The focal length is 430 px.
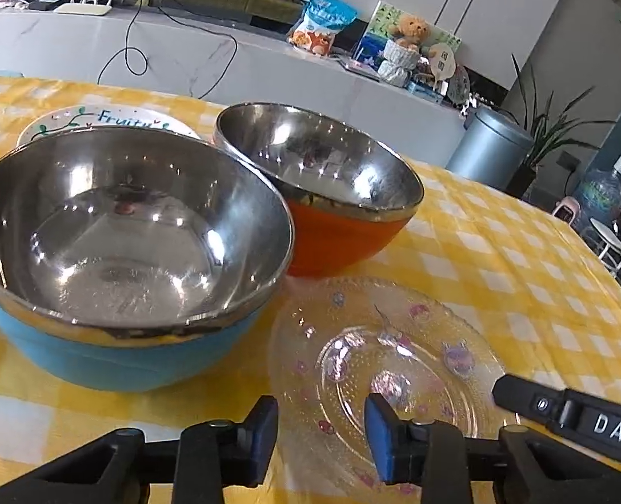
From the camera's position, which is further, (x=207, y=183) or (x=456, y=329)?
(x=456, y=329)

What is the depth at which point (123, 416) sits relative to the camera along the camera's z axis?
15.7cm

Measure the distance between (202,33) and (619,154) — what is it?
223.2cm

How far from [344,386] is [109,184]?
154 millimetres

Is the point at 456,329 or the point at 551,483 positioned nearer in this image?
the point at 551,483

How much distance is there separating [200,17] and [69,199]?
4.913 feet

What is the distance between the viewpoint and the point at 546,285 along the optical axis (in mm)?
406

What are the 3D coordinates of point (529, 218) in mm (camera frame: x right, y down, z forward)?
(316, -56, 561)

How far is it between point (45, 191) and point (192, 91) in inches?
52.78

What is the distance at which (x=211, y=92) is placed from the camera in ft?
4.512

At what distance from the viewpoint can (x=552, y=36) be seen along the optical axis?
5.155 ft

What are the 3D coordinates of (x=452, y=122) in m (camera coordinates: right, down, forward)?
(0.555, -0.526, 1.579)

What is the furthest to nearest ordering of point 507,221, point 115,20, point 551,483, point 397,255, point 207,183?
point 115,20, point 507,221, point 397,255, point 207,183, point 551,483

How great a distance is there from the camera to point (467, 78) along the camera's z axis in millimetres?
1665

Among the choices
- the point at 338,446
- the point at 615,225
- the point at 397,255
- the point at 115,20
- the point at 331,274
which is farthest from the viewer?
the point at 615,225

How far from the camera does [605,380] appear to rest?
311 millimetres

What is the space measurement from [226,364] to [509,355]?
210 mm

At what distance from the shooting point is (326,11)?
144.1 centimetres

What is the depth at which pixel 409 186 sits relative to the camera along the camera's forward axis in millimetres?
258

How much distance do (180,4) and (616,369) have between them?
1703 millimetres

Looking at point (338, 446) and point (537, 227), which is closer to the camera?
point (338, 446)

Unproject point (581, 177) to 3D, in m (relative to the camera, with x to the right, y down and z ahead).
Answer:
(1.557, -0.481, 2.099)

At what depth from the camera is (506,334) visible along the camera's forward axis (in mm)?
305
